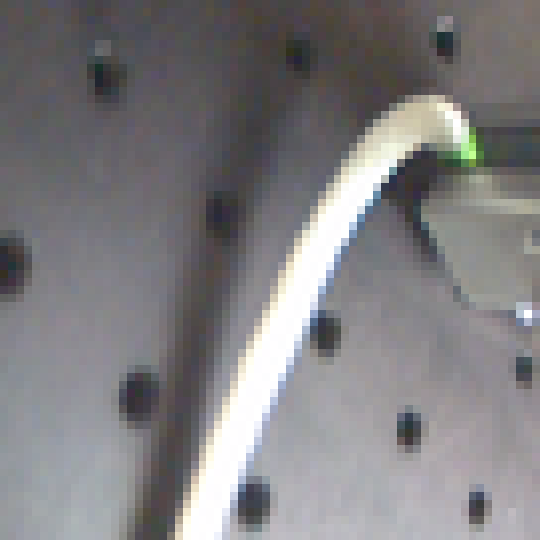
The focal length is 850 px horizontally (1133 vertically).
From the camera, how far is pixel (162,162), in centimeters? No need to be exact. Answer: 12 centimeters.
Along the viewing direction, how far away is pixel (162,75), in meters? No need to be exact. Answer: 0.12 meters.
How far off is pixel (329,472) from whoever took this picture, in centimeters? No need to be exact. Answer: 14 centimeters.
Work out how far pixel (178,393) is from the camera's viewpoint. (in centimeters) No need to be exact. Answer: 12 centimeters.
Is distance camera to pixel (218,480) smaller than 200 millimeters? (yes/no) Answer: Yes.
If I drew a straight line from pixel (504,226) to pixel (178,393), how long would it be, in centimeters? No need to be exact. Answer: 5 centimeters.
